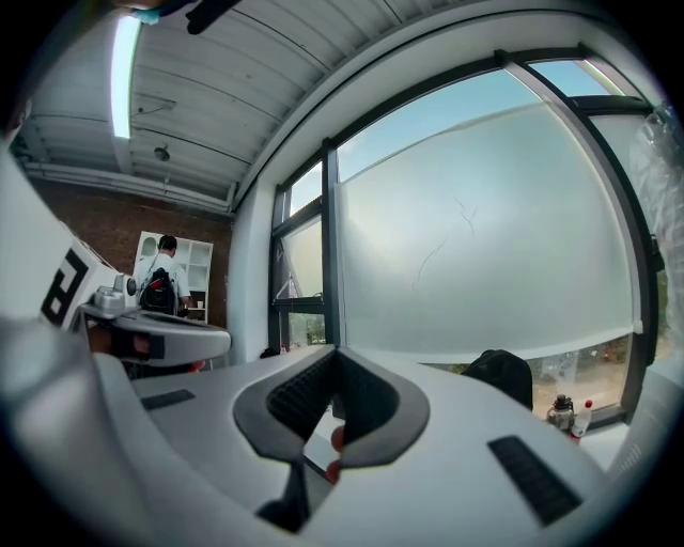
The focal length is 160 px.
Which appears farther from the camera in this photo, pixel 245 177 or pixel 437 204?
pixel 245 177

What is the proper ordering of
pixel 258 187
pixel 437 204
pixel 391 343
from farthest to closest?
pixel 258 187
pixel 391 343
pixel 437 204

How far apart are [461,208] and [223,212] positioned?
9.126ft

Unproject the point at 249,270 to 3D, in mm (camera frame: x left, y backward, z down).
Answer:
(907, -1470, 29)

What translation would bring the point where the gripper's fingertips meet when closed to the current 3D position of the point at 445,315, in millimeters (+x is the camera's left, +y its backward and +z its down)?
(-480, -539, 165)

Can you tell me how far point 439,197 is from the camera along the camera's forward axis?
0.709m

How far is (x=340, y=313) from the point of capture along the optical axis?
100.5 centimetres

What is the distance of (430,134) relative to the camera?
74.3 cm

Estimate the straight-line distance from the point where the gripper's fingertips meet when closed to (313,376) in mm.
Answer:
29

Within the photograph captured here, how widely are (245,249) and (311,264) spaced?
0.781m

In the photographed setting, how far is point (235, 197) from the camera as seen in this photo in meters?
2.011

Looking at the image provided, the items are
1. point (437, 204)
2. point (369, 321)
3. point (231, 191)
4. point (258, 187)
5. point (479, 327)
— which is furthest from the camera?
point (231, 191)

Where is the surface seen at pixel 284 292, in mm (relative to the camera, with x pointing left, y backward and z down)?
(587, -1615, 253)

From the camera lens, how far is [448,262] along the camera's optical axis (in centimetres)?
66.6

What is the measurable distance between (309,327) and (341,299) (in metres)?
0.545

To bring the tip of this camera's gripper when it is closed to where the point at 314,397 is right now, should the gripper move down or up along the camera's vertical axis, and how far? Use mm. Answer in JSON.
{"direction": "down", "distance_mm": 22}

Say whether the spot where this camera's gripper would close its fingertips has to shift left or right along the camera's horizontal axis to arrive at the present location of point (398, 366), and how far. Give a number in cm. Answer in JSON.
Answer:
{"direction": "right", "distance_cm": 3.6}

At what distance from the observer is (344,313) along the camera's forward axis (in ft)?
3.374

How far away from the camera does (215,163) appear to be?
152.5 cm

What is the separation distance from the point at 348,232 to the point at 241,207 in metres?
1.931

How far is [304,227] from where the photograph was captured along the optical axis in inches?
59.15

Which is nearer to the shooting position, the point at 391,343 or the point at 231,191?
the point at 391,343

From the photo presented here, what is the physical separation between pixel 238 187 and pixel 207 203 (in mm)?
488

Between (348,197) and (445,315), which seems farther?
(348,197)

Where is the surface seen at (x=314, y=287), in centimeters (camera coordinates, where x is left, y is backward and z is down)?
(22.9, -137.1, 17.3)

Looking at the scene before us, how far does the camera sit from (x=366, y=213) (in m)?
1.013

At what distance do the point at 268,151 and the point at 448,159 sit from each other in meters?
1.653
